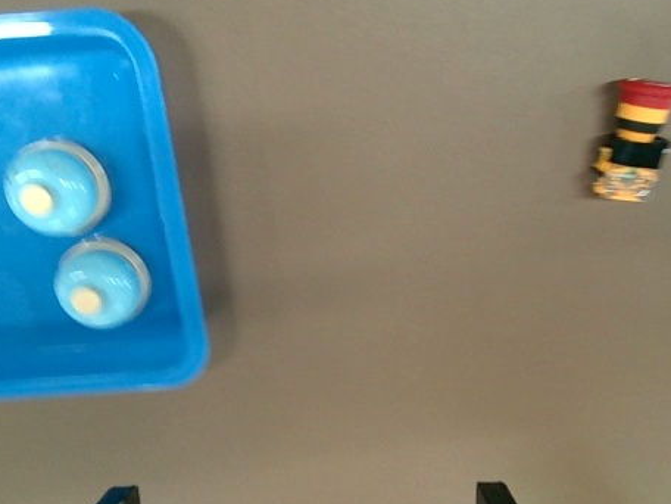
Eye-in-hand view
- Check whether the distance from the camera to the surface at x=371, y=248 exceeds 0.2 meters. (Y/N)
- Y
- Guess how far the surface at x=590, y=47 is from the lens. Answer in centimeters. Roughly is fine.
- 38 centimeters
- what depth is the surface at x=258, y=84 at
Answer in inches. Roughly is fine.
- 15 inches
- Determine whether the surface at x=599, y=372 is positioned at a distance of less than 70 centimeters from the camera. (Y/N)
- Y
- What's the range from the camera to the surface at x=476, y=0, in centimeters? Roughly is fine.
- 37 centimeters
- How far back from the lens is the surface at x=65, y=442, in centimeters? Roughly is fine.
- 49 centimeters
